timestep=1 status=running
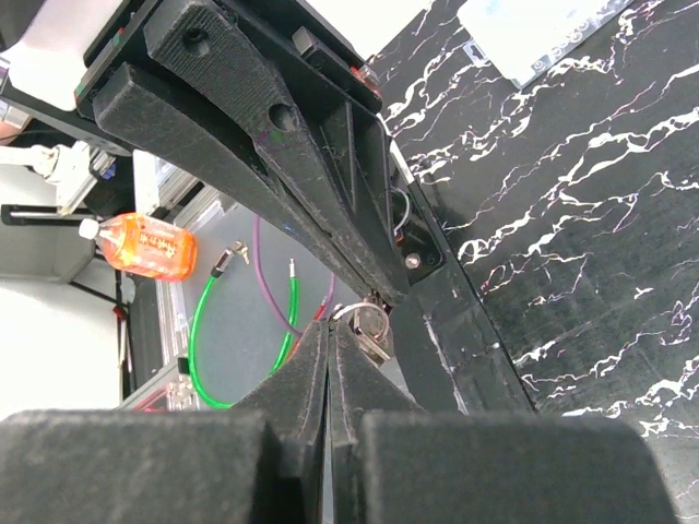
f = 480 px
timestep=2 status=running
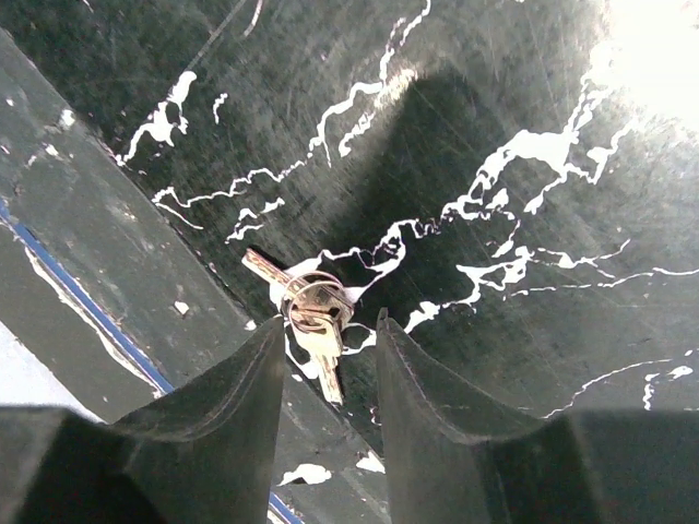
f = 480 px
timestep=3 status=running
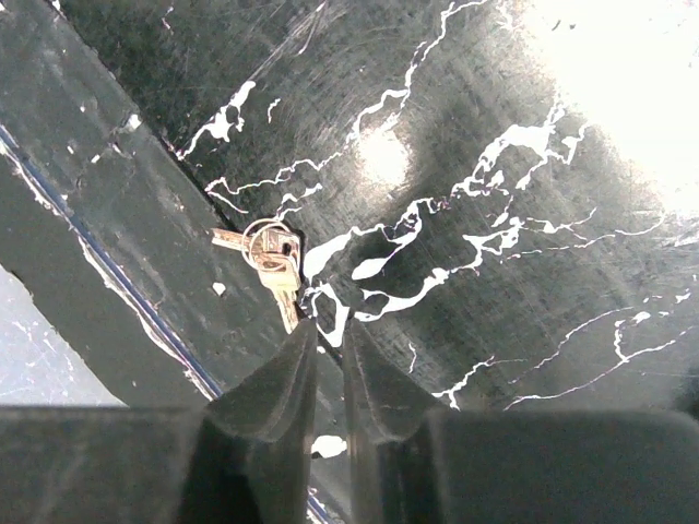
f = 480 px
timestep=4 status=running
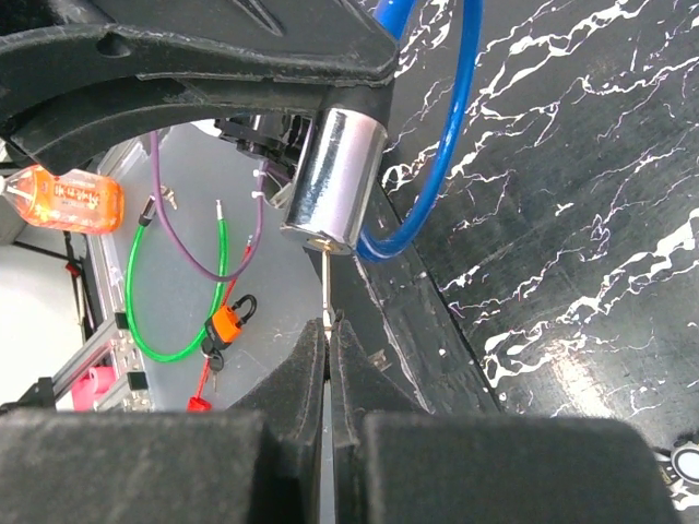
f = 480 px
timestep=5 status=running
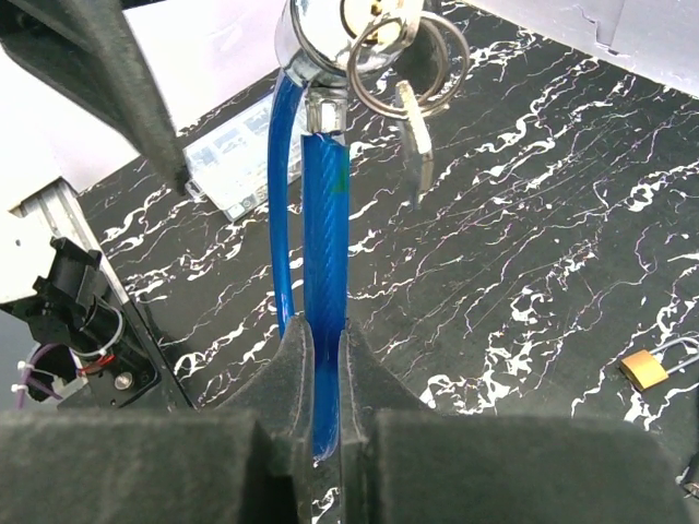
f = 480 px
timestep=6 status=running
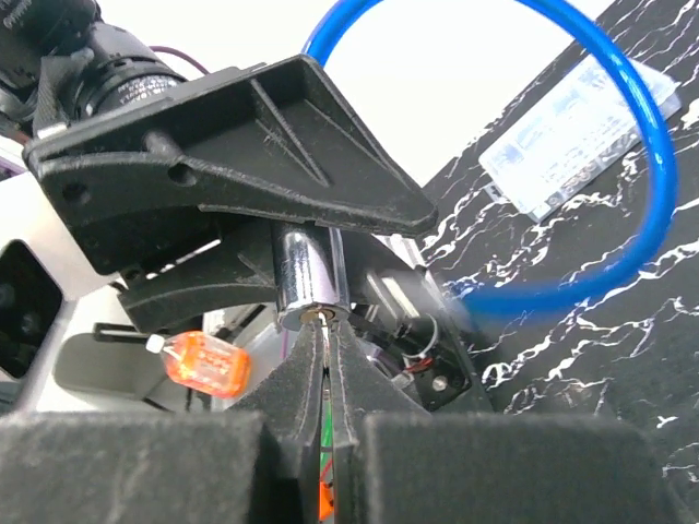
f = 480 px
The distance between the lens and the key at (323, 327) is 13.4 centimetres.
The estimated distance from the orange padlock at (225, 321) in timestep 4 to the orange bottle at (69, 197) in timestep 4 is 37.9 centimetres.
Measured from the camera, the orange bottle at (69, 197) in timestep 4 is 75.9 centimetres away.
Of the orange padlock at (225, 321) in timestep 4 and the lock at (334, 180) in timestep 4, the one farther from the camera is the orange padlock.
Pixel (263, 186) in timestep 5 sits 61.9 centimetres from the camera.
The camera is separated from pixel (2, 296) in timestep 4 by 220.5 centimetres.
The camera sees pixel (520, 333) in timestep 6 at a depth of 54.3 centimetres.
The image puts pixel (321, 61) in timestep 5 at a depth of 9.7 centimetres.
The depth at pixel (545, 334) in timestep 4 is 40.1 centimetres.
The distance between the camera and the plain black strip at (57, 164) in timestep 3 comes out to 20.7 centimetres.
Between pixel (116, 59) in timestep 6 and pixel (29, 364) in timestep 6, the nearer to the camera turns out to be pixel (29, 364) in timestep 6.
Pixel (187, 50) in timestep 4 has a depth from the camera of 12.8 centimetres.
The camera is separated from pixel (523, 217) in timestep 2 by 12.5 centimetres.
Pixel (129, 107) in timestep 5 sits 10.9 centimetres from the camera.
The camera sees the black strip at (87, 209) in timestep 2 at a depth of 17.3 centimetres.
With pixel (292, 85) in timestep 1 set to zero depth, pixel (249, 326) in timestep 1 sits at 58.3 centimetres.
